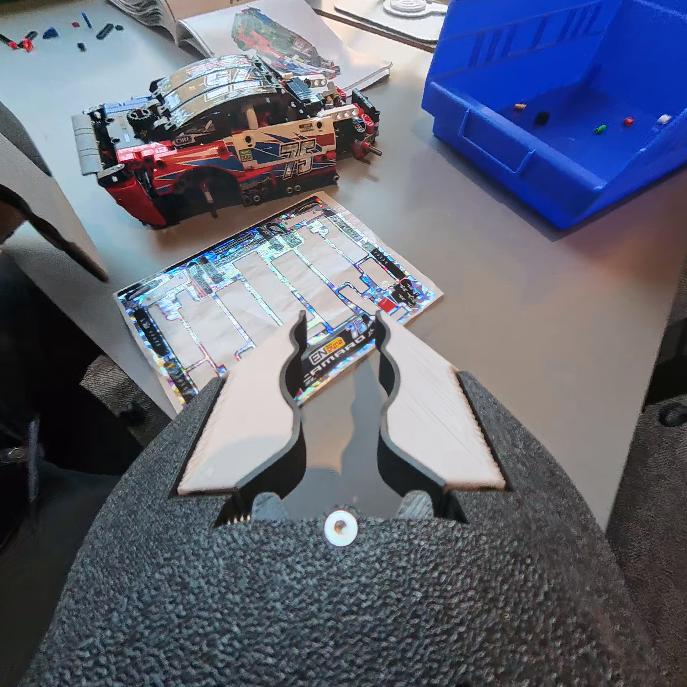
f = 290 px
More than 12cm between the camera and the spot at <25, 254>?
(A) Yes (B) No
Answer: A
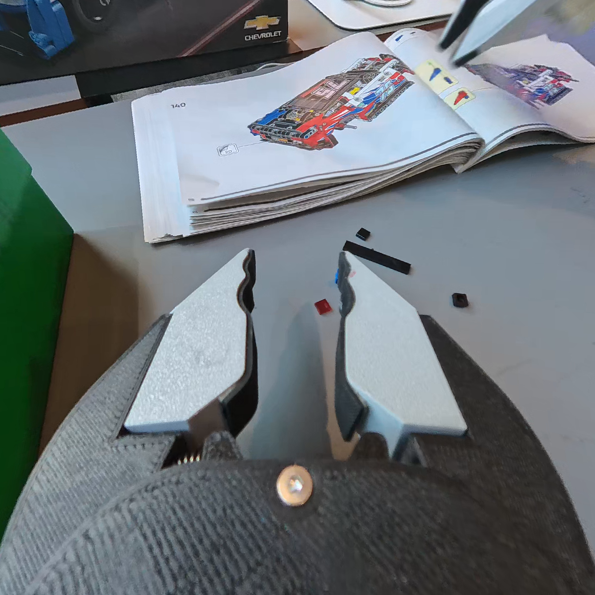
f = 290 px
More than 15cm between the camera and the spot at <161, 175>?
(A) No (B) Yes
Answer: B
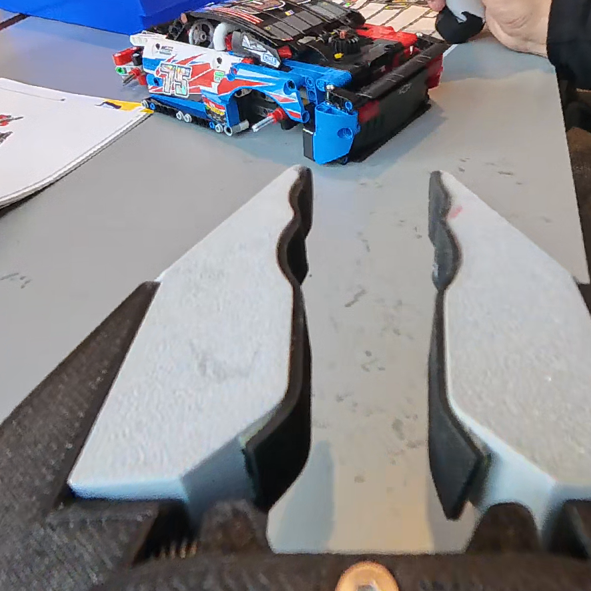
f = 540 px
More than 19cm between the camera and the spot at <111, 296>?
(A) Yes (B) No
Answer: A
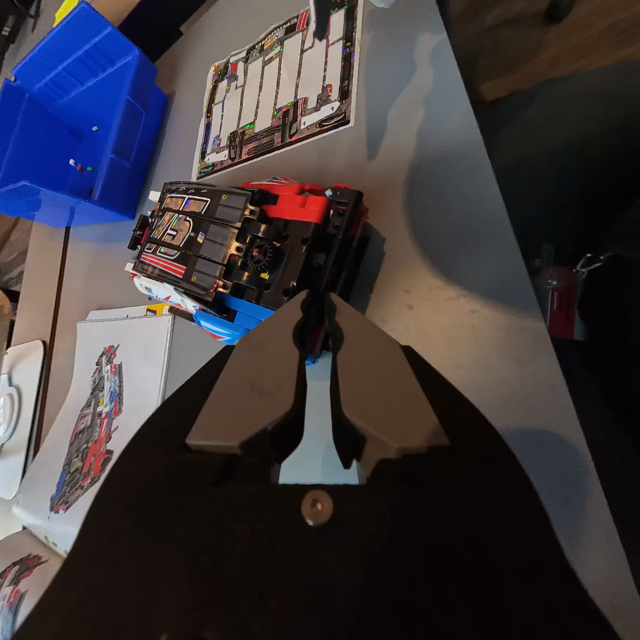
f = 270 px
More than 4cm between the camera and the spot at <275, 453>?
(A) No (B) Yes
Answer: B
